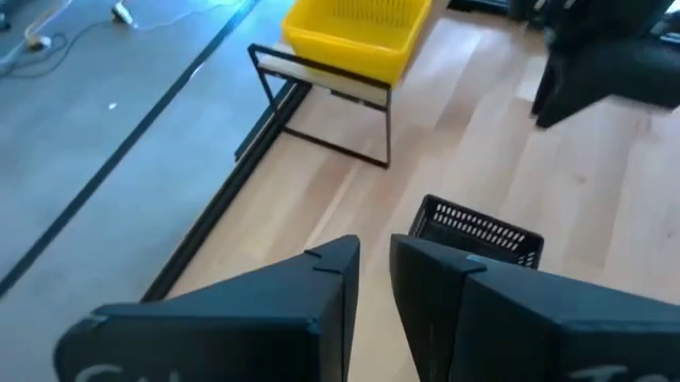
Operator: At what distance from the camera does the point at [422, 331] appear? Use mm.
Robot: 78 millimeters
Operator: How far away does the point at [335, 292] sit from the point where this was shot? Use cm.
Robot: 5.7 centimeters
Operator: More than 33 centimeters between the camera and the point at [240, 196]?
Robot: yes
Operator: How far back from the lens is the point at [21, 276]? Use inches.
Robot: 58.8 inches
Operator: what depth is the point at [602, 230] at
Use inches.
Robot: 18.6 inches
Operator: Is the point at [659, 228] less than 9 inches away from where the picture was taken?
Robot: no
